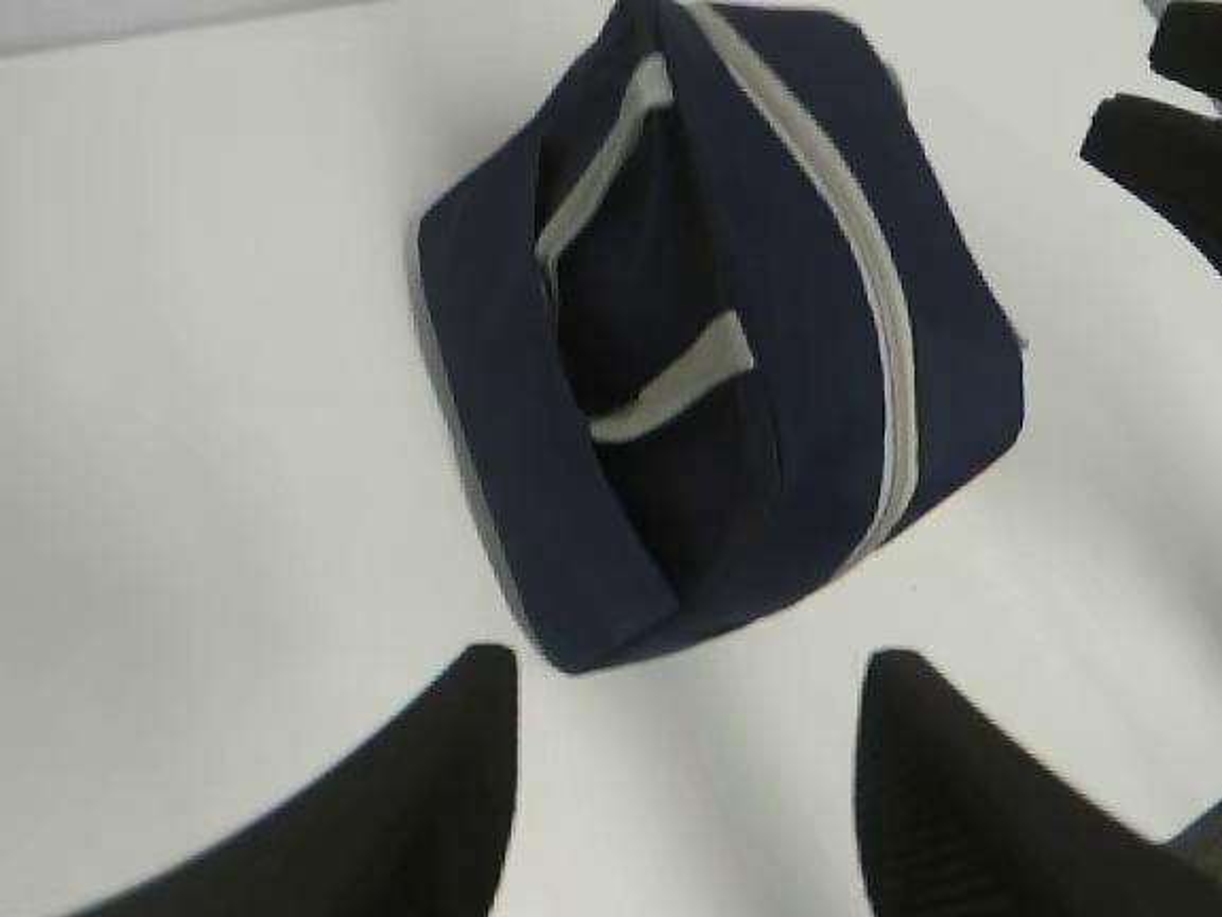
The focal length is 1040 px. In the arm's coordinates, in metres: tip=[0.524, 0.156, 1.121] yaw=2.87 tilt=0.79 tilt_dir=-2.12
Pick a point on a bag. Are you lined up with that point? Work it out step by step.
Bag: pixel (722, 319)
Going straight down, the gripper lands at: (462, 854)
Offset right in the picture ≈ 0.053 m
Offset up in the picture ≈ 0.154 m
Picture right, in the arm's axes = (cos(yaw), sin(yaw)) = (cos(2.87), sin(2.87)) = (-0.963, 0.268)
Picture up, in the arm's axes = (-sin(yaw), cos(yaw)) = (-0.268, -0.963)
Move = offset right × picture right + offset up × picture up = 0.053 × (-0.963, 0.268) + 0.154 × (-0.268, -0.963) = (-0.092, -0.134) m
Target = tip + move = (0.524, 0.156) + (-0.092, -0.134) = (0.432, 0.022) m
Distance to move = √((-0.092)² + (-0.134)²) = 0.163 m
Lined up (within 0.02 m)? 0.163 ≥ 0.02, so no
